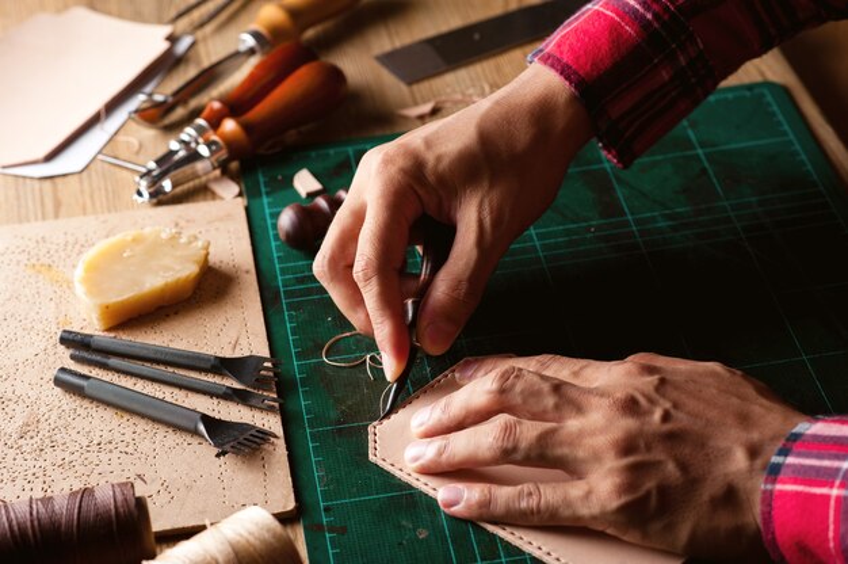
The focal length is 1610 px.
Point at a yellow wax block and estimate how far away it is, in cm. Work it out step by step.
Position in the image: (138, 273)
Endpoints: (77, 294), (207, 248)
Apparent size = sqrt((207 - 77)^2 + (294 - 248)^2) = 138 px
True size: about 7.1 cm
Depth = focal length * true size / apparent size = 1610 * 7.1 / 138 = 82.8 cm
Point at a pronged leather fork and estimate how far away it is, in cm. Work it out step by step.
Position in the image: (167, 414)
Endpoints: (56, 376), (264, 444)
Apparent size = sqrt((264 - 56)^2 + (444 - 376)^2) = 219 px
True size: about 10.5 cm
Depth = focal length * true size / apparent size = 1610 * 10.5 / 219 = 77.2 cm
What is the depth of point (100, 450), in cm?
75.9
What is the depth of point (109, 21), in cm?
100.8
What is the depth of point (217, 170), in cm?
91.4
